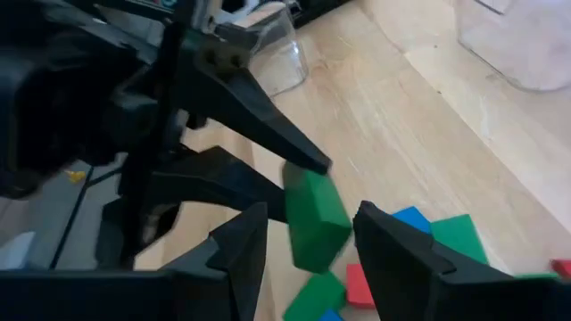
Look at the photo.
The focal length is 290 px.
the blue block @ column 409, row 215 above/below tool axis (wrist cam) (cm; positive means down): 8
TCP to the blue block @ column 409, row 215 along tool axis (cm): 13
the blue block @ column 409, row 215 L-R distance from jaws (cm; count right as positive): 10
